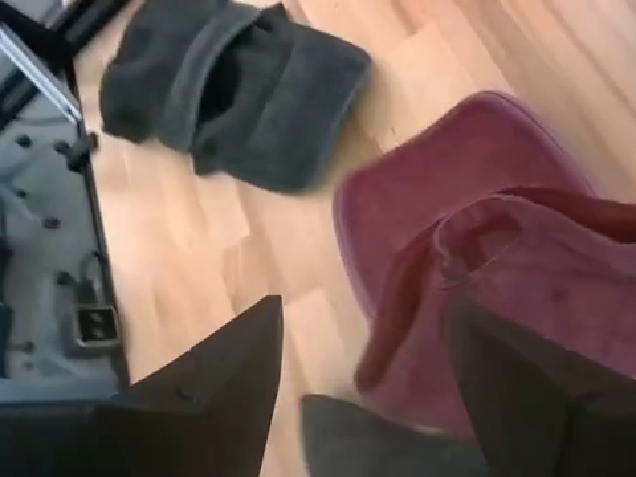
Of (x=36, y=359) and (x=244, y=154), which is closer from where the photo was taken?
(x=244, y=154)

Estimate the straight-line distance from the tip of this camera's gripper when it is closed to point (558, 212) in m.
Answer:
0.191

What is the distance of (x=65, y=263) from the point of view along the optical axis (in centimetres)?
196.6

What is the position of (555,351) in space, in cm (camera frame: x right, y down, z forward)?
(4.2, 2.0, 7.4)

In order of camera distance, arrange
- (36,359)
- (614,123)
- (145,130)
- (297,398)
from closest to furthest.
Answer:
1. (614,123)
2. (297,398)
3. (145,130)
4. (36,359)

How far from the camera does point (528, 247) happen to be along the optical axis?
27.5 cm

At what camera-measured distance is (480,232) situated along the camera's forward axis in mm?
293

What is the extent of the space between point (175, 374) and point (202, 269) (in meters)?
0.383

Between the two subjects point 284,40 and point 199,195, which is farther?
point 199,195

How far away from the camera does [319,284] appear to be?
1.201ft

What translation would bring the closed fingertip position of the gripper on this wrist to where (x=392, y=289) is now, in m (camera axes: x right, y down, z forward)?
(0.037, 0.015, 0.178)

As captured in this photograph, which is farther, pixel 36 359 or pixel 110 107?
pixel 36 359

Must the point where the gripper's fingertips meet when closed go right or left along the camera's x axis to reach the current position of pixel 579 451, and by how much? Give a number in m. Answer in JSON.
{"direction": "right", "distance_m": 0.024}

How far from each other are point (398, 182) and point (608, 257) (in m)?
0.152

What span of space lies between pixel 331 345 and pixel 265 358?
10.83 inches

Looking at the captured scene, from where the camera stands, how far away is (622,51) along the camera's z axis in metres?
0.285

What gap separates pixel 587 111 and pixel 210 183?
342 millimetres

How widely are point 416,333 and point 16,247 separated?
2.523 metres

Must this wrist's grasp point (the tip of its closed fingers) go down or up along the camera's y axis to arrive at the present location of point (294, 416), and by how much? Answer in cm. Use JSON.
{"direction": "down", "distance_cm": 12.8}

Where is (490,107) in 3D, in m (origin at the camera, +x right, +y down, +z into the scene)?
(0.117, -0.088, 0.286)

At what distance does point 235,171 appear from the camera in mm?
423

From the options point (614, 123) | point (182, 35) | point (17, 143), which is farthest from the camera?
point (17, 143)

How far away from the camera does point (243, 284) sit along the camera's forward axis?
40.6cm

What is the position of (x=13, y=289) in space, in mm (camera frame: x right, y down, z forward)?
(-1513, 254, 2152)

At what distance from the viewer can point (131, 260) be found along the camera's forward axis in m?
0.490

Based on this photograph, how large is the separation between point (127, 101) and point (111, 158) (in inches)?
4.39

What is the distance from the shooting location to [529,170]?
0.267 m
